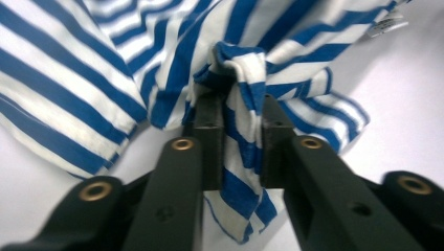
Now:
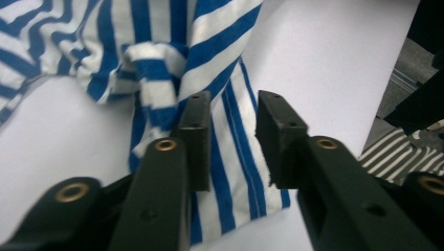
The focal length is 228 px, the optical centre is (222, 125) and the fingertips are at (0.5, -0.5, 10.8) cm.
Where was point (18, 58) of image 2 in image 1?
[131, 100]
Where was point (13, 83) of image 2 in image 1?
[124, 127]
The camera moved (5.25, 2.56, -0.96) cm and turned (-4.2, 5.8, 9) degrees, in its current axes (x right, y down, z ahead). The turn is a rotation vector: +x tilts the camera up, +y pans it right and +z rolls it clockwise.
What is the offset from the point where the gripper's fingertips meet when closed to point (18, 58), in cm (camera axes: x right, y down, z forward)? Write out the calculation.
Match in image 1: (131, 100)
Lens distortion: small
Corrected for the turn = (131, 100) rotated by (4.2, -5.8, -9) degrees = (98, 99)
Disparity in x = 98 - 18 = 80 px
Pixels from centre = 98 - 222 = -124 px
Depth = (focal length * move right - pixels from centre * move ahead) / disparity = (228 * 5.25 - (-124) * (-0.96)) / 80 = (1197 - 119.04) / 80 = 1077.96 / 80 = 13.5 cm
Right of the camera ≈ -12.2 cm
Down from the camera ≈ -4.1 cm
From the fingertips = (right, down, depth) - fingertips = (-12.2, -4.1, 13.5) - (0.5, -0.5, 10.8) = (-12.7, -3.6, 2.7) cm
Between the fingers? no
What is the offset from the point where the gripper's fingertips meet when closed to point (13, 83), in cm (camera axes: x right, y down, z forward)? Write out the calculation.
Match in image 1: (124, 127)
Lens distortion: small
Corrected for the turn = (124, 127) rotated by (4.2, -5.8, -9) degrees = (96, 128)
Disparity in x = 96 - 13 = 83 px
Pixels from centre = 96 - 222 = -126 px
Depth = (focal length * move right - pixels from centre * move ahead) / disparity = (228 * 5.25 - (-126) * (-0.96)) / 83 = (1197 - 120.96) / 83 = 1076.04 / 83 = 13.0 cm
Right of the camera = (x - centre x) * depth / focal length = (13 - 222) * 13.0 / 228 = -11.9 cm
Down from the camera = (y - centre y) * depth / focal length = (83 - 125) * 13.0 / 228 = -2.4 cm
From the fingertips = (right, down, depth) - fingertips = (-11.9, -2.4, 13.0) - (0.5, -0.5, 10.8) = (-12.4, -1.9, 2.2) cm
Between the fingers? no
